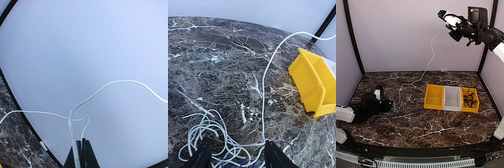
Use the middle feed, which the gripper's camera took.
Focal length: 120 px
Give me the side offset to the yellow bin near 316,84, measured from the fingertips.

6.9 in right.

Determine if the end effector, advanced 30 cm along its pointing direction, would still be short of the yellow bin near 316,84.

No.

